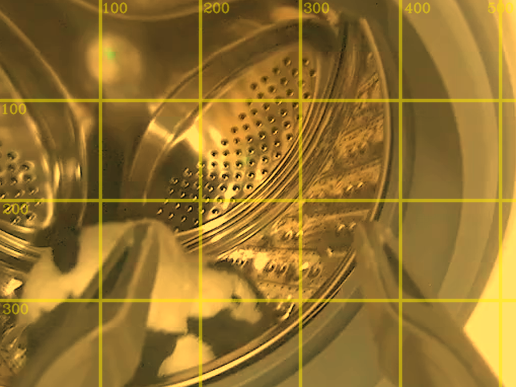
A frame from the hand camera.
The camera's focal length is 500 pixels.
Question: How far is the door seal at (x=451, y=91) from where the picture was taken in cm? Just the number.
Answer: 18.5

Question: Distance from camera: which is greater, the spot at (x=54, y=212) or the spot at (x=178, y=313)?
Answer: spot at (x=54, y=212)

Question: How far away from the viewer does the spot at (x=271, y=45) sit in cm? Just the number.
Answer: 54.7

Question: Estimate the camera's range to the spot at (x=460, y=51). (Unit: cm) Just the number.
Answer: 17.6

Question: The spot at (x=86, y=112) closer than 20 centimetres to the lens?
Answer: Nope.

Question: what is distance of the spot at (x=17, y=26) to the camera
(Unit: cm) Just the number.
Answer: 48.2

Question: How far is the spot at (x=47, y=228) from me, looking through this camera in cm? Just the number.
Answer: 58.2

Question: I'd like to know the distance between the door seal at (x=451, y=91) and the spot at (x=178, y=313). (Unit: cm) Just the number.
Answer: 29.3

